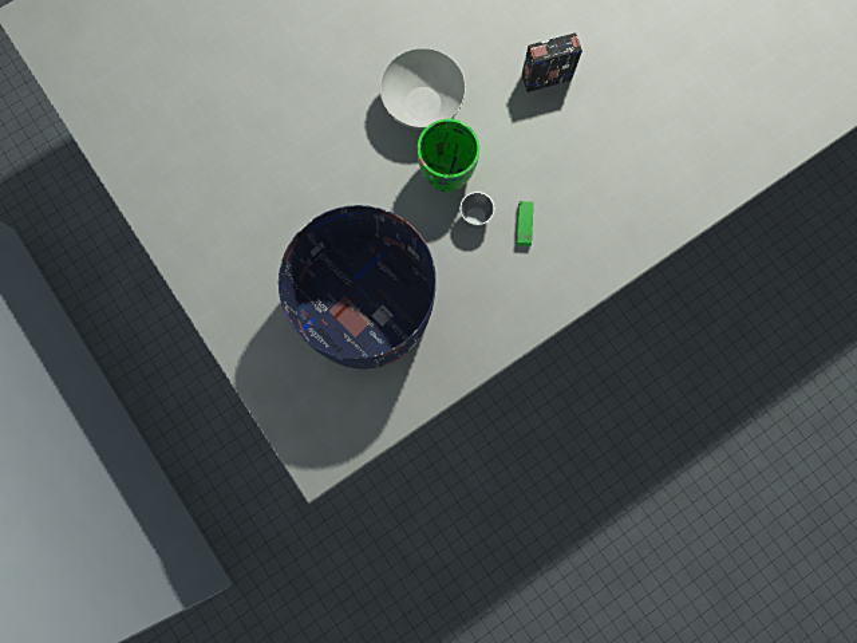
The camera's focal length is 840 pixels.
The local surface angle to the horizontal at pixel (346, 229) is 87 deg.
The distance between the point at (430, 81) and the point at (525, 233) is 27.7cm.
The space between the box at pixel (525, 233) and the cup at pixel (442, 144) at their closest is 7.9cm.
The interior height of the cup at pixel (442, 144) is 9.0cm.
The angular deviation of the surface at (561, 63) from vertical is 1 deg.
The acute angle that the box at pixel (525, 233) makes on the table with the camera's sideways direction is 86 deg.
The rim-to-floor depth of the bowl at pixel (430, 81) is 5.3cm.
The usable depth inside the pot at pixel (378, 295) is 12.5cm.
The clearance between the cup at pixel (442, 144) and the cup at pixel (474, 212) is 1.6cm.
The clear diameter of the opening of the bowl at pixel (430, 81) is 12.1cm.
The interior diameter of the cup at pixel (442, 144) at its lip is 7.9cm.
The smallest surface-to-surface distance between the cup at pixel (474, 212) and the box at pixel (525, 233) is 4.0cm.
